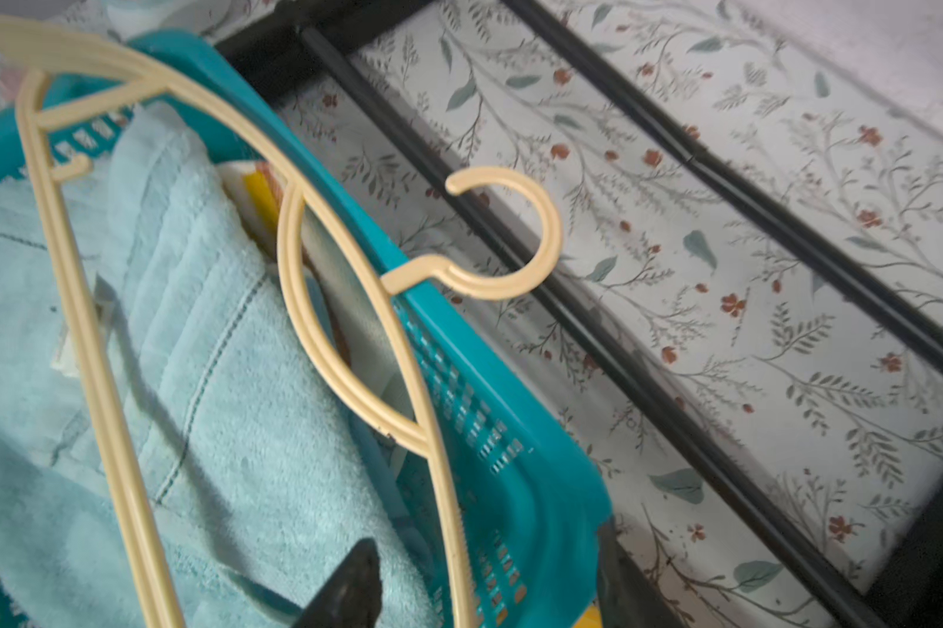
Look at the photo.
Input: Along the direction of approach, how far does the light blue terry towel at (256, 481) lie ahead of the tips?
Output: about 0.050 metres
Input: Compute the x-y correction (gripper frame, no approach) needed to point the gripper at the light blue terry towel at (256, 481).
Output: left: 0.091 metres, then down: 0.025 metres
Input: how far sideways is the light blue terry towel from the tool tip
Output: left: 0.091 metres
